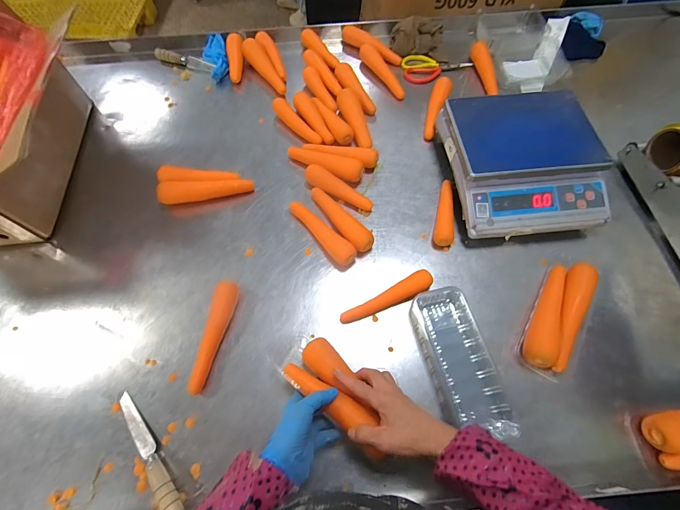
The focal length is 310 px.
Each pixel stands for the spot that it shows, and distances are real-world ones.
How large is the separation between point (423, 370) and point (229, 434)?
332 mm

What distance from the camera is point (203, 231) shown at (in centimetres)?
66.1

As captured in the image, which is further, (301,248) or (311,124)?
(311,124)

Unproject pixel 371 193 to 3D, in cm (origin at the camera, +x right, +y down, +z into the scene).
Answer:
(7.0, -13.8, 69.9)

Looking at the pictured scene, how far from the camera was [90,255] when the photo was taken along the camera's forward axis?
2.104 feet

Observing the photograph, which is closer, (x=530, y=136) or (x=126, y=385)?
(x=126, y=385)

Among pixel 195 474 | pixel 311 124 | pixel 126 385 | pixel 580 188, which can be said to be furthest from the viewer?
pixel 311 124

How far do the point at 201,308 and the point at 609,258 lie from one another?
0.906m

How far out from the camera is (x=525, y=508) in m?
0.313

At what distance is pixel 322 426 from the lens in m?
0.463

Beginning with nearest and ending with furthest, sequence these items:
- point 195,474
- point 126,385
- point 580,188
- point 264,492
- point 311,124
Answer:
point 264,492, point 195,474, point 126,385, point 580,188, point 311,124

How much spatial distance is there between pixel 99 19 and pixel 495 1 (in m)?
2.443

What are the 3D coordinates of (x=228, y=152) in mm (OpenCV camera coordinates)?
(-267, -247, 755)

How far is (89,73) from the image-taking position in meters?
0.871

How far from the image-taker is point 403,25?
2.800ft

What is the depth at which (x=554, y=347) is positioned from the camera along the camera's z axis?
0.513 metres

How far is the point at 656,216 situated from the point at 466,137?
1.423ft

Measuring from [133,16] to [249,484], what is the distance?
2825mm

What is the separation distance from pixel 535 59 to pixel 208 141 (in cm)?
89.4

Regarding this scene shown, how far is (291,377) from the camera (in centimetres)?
47.4

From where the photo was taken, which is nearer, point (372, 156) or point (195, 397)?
point (195, 397)

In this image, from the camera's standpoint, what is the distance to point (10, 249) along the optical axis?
0.645m

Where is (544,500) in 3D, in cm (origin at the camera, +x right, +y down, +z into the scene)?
(20.2, 24.3, 31.0)
